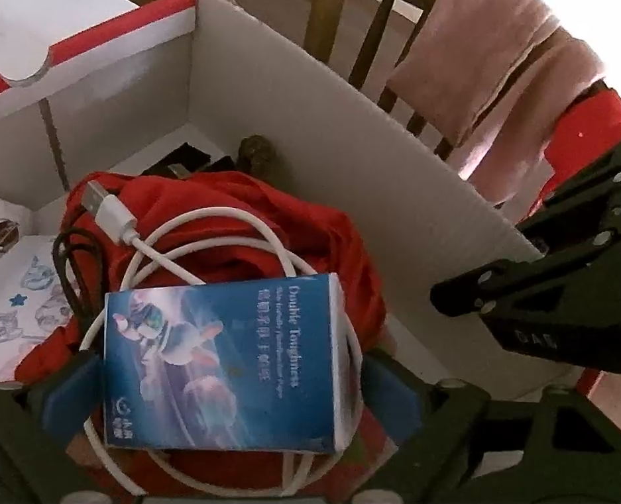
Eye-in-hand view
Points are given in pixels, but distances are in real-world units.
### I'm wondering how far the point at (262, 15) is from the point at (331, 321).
179.6 cm

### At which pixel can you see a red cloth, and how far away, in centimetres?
(289, 208), 20.3 cm

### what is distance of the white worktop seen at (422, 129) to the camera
No white worktop in this image

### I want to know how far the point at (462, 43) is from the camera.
52.5 cm

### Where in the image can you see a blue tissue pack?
(223, 360)

